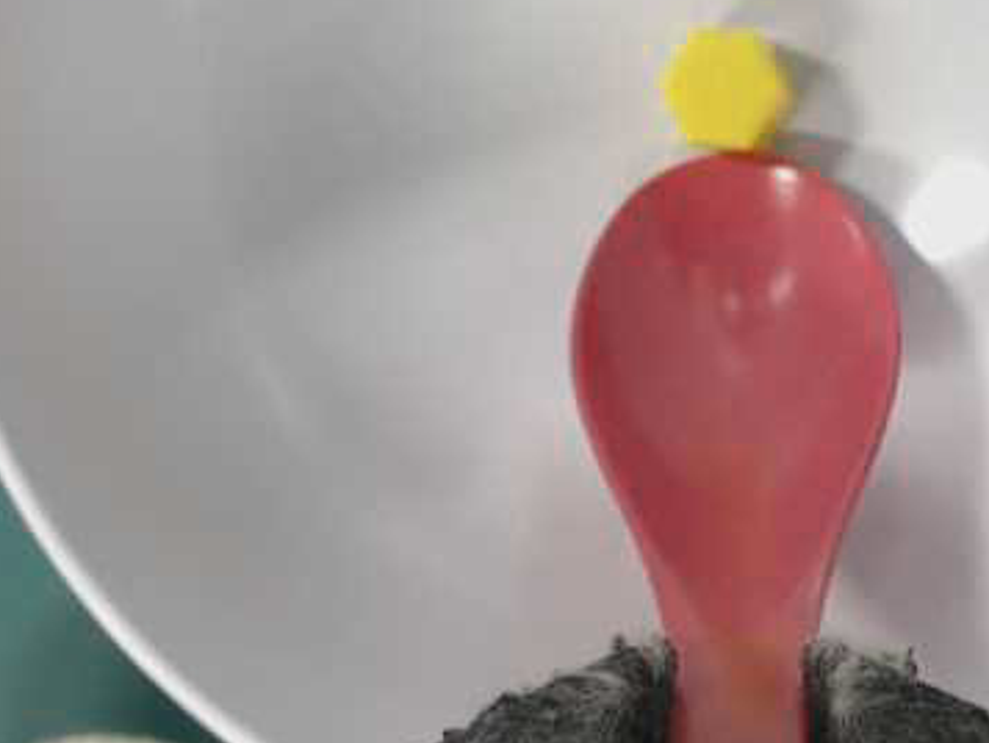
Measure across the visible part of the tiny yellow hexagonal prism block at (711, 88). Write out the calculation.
True size ≈ 1.5 cm
Opposite edges: (663, 88), (793, 88)
Size in pixels = 793 − 663 = 130 px
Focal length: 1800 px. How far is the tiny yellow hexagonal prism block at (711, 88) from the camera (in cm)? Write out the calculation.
Depth = focal length × true size / size in pixels = 1800 × 1.5 / 130 = 20.8 cm
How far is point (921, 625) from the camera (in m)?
0.20
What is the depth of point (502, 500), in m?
0.21
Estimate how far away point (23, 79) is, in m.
0.18
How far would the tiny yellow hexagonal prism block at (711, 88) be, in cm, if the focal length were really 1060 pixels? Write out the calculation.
Depth = focal length × true size / size in pixels = 1060 × 1.5 / 130 = 12.2 cm
